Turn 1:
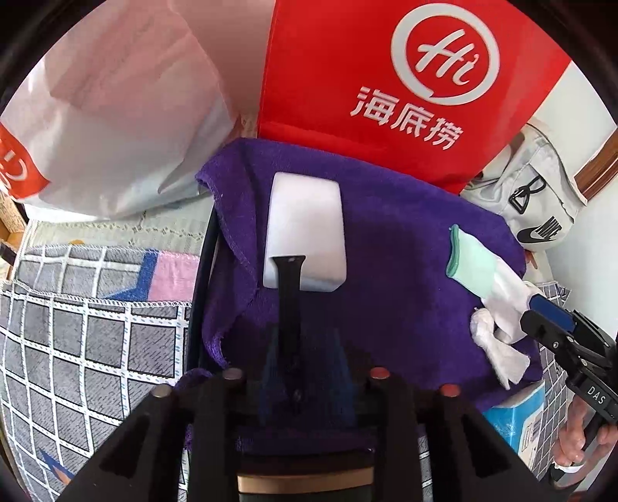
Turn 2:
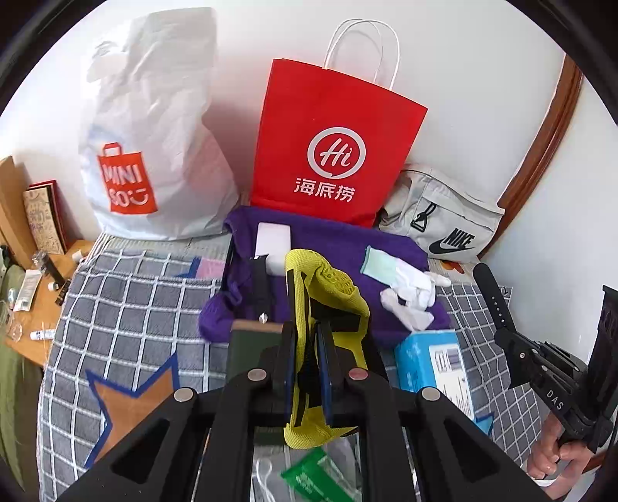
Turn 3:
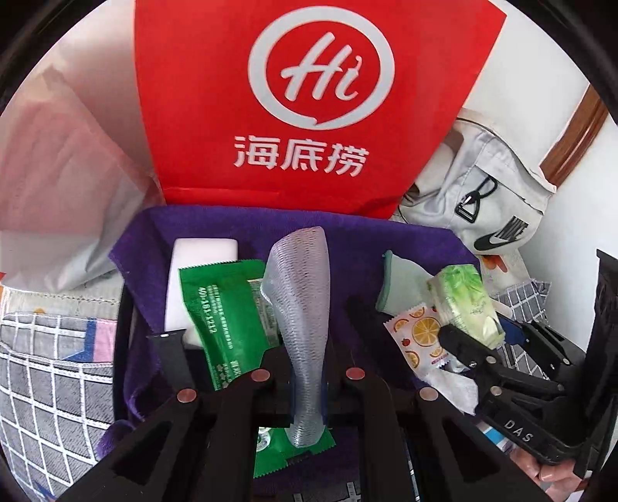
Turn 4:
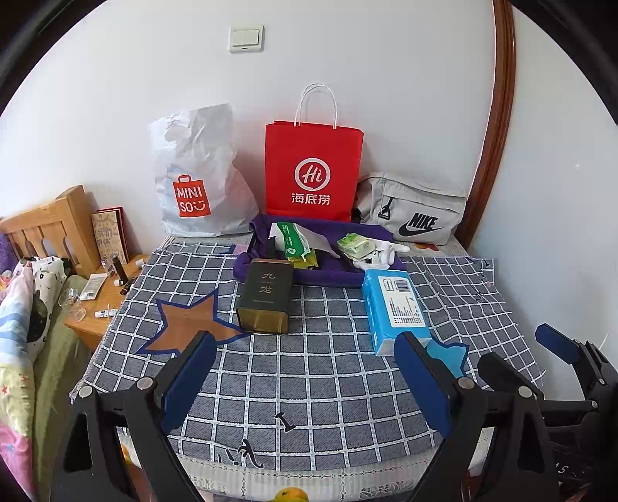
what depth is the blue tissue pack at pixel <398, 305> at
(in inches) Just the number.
14.8
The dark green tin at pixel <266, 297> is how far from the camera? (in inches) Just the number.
14.2
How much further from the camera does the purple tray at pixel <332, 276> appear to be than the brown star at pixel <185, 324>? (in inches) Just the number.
3.4
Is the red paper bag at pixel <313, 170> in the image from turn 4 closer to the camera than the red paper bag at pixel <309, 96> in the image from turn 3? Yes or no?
no
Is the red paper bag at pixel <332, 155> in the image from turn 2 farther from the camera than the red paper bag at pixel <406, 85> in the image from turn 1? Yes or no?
yes
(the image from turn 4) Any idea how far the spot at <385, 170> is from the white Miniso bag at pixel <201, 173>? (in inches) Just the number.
20.7
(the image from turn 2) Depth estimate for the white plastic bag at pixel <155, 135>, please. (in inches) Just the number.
7.2
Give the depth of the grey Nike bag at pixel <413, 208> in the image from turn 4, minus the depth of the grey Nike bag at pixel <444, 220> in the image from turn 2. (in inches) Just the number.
6.9
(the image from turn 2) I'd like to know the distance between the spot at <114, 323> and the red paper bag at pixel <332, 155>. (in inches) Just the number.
15.0
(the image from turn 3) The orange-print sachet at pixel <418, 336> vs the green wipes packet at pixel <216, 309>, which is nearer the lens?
green wipes packet
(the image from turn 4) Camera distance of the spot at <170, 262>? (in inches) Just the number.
19.0
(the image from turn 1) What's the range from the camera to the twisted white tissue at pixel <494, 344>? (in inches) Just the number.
6.6
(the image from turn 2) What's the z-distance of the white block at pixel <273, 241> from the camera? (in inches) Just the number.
13.4
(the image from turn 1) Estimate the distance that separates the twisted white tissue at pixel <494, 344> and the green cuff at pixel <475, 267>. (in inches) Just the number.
3.3
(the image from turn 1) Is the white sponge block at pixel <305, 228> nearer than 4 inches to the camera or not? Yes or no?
no
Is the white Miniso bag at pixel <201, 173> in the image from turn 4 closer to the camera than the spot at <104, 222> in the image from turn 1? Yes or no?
no
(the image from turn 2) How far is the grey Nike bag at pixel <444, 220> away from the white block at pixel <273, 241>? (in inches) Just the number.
13.3
